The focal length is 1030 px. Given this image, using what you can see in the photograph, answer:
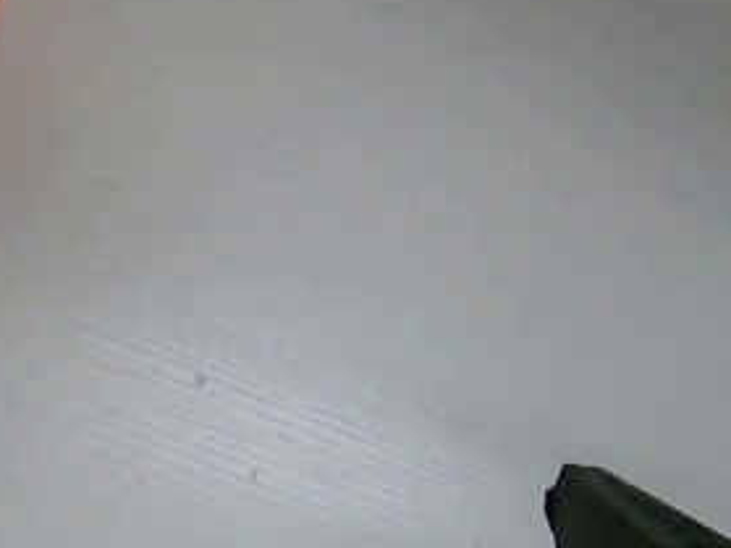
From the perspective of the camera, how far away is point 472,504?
424 millimetres

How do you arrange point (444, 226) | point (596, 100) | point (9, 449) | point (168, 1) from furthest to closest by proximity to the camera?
point (596, 100)
point (444, 226)
point (168, 1)
point (9, 449)

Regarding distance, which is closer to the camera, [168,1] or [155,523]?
[155,523]

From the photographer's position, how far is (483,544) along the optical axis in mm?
421

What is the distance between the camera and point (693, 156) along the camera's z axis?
1.728 ft

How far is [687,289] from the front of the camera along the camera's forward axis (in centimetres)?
50.4

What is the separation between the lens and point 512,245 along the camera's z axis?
0.47 meters

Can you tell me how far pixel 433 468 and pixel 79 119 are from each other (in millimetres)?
197

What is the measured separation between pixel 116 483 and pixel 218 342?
0.07 m

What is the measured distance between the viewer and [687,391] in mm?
489

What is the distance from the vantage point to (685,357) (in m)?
0.49

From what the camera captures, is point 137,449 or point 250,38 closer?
point 137,449

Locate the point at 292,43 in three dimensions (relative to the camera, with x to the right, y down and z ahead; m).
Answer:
(-0.032, -0.096, 0.442)

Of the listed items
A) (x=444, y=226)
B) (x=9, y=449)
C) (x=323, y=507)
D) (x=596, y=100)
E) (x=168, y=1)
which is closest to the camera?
(x=9, y=449)

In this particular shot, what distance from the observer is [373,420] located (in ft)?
1.36

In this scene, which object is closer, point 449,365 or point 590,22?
point 449,365

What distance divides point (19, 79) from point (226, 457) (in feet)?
0.53

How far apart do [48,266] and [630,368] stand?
0.26 m

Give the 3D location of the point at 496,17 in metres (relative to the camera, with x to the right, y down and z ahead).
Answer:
(0.060, -0.118, 0.494)

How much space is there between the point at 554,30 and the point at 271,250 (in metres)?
0.19

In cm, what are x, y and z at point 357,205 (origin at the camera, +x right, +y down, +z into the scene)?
(-0.4, -2.8, 43.6)

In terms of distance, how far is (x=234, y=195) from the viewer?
413mm

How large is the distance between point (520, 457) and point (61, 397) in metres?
0.20
